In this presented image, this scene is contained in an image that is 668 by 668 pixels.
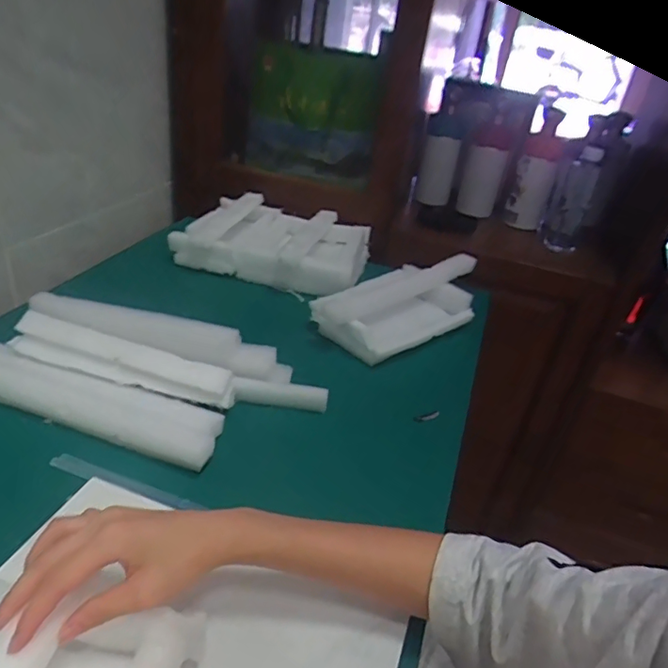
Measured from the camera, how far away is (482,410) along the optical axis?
3.628ft

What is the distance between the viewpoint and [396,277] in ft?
2.64

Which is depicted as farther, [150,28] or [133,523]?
[150,28]

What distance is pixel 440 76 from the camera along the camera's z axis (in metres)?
1.01

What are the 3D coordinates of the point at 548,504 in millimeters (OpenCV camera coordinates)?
(467, 371, 1166)

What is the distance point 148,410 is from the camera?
53.7 centimetres

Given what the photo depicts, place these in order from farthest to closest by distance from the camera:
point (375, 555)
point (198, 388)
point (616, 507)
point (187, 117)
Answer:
point (616, 507), point (187, 117), point (198, 388), point (375, 555)

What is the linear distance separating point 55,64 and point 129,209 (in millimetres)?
261

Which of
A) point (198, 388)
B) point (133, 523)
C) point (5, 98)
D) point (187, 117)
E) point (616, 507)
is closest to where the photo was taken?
point (133, 523)

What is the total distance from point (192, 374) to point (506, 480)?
83.4 cm

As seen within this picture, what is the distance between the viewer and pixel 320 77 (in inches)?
37.32

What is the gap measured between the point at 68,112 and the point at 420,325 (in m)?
0.59

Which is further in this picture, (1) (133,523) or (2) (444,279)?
(2) (444,279)

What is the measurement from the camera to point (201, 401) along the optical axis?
0.56 metres

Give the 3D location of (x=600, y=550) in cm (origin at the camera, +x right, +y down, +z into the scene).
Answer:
(59.4, 48.3, 119.6)

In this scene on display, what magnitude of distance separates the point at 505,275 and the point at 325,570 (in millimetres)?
713

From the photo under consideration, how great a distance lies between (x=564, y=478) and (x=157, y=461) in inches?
35.23

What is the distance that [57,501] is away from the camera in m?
0.47

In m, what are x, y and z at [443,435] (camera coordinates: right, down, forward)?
(0.122, 0.113, 0.598)

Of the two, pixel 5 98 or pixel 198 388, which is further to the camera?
pixel 5 98

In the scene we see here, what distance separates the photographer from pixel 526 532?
4.016 feet

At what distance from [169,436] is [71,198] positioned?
502 millimetres

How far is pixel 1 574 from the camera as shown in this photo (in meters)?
0.35
